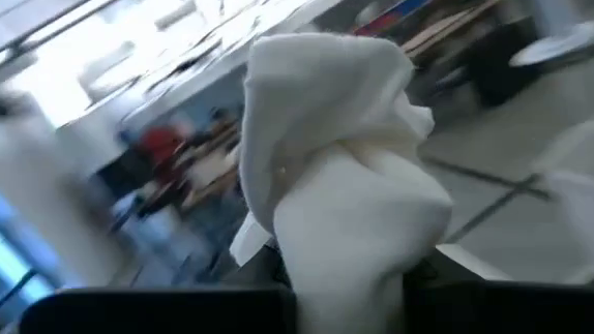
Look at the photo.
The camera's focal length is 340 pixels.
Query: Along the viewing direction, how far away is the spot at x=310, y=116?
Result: 7.8 centimetres
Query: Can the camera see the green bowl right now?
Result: Nope
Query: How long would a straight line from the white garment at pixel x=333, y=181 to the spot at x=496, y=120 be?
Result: 347.9 centimetres
